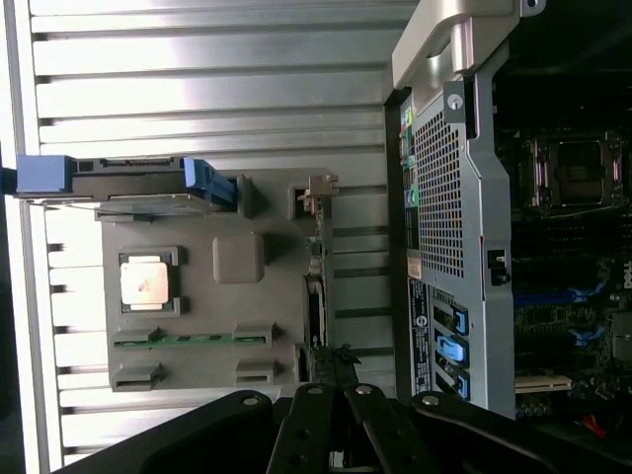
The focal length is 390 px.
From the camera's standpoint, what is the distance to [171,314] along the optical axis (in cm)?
35.8

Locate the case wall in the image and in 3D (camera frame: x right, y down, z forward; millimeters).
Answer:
(454,197), at (89, -28, 247)

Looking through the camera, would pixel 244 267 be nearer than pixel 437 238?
Yes

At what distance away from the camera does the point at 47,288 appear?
37.3 cm

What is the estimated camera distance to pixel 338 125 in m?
0.38

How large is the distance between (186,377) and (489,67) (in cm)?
35.6

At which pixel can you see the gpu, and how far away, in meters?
[316,296], 0.298 meters

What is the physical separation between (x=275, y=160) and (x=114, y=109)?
162 mm

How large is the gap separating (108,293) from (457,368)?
0.31m

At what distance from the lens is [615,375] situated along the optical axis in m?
0.37

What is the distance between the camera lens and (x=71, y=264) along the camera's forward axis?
37.3 cm

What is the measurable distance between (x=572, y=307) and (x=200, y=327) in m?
0.36

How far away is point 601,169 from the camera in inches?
14.22

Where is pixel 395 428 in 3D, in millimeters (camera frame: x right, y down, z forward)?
(18, 42, 87)

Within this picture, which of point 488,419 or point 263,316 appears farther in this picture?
point 263,316

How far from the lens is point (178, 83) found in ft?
1.21

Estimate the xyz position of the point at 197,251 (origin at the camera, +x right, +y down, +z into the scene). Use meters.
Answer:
(-0.112, 0.009, 0.368)

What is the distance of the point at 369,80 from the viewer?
1.224 feet

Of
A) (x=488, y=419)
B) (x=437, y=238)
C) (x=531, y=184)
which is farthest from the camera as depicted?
(x=531, y=184)

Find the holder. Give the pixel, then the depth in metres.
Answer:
[237, 263], 0.232 metres
